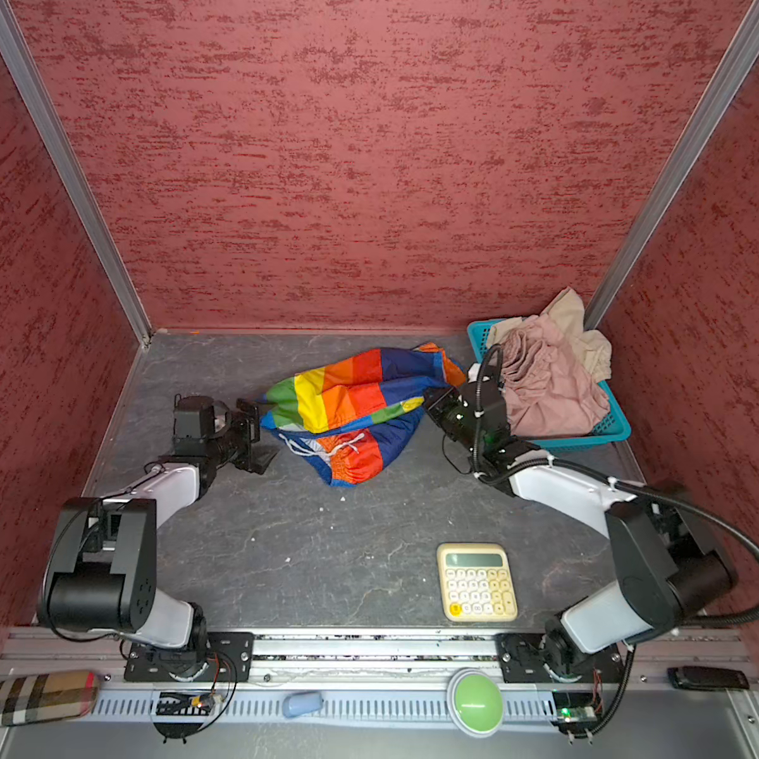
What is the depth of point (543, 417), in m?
1.016
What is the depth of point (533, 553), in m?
0.872
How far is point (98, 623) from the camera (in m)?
0.443
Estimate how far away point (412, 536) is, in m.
0.893
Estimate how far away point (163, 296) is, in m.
1.196
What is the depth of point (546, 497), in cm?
61.1
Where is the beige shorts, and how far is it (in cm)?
(567, 311), 113.2 cm
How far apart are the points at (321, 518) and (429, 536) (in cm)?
21.5
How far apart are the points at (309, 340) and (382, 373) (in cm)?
26.2
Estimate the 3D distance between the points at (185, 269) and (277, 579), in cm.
75.0
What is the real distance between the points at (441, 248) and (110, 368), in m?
0.848
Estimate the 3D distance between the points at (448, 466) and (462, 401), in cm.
14.6
